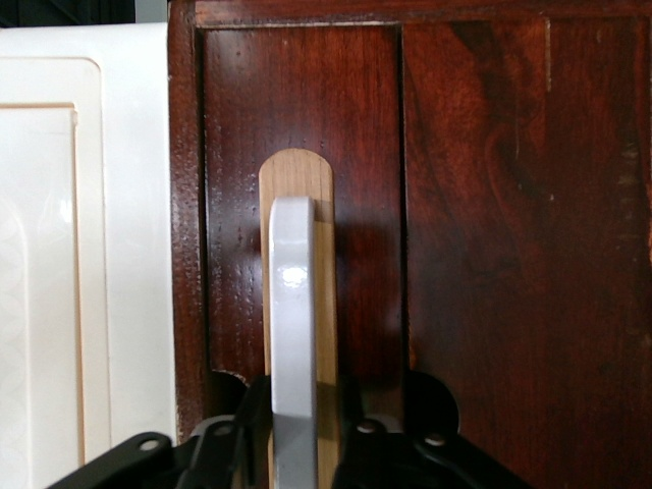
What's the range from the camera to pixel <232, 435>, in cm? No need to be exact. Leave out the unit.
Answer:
11
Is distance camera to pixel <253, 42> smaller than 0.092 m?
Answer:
no
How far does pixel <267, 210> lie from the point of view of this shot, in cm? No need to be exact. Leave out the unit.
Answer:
16
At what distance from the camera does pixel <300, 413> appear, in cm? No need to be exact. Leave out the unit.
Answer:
14
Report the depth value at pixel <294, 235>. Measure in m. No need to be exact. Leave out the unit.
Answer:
0.13
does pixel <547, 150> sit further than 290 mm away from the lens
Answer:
no
